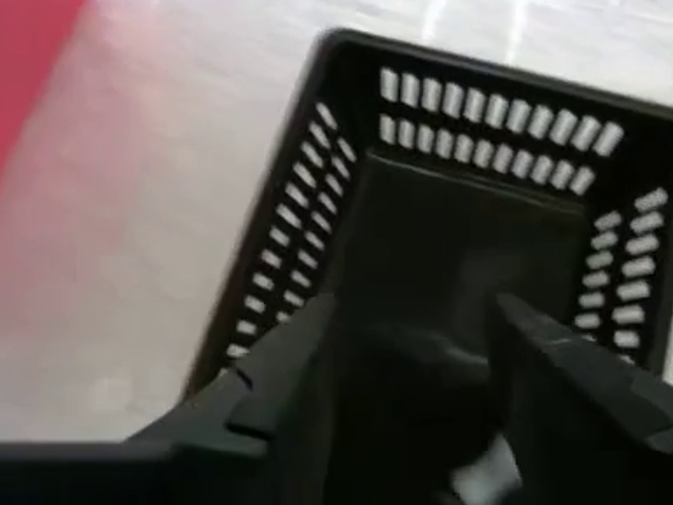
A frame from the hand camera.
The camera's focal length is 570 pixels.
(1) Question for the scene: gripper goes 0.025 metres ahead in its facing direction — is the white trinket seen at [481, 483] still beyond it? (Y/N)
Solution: Y
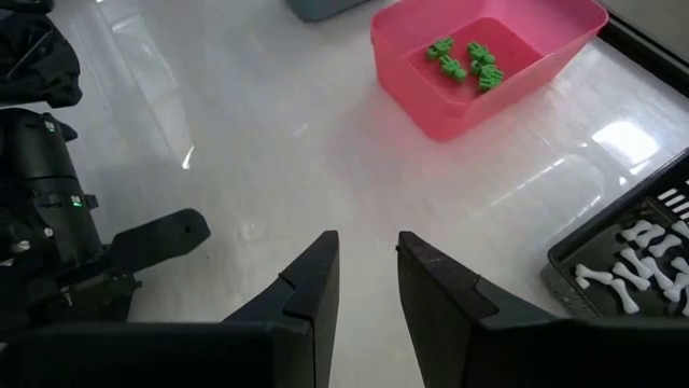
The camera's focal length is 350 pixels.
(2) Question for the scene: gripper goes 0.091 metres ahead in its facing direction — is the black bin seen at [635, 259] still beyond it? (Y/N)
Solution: Y
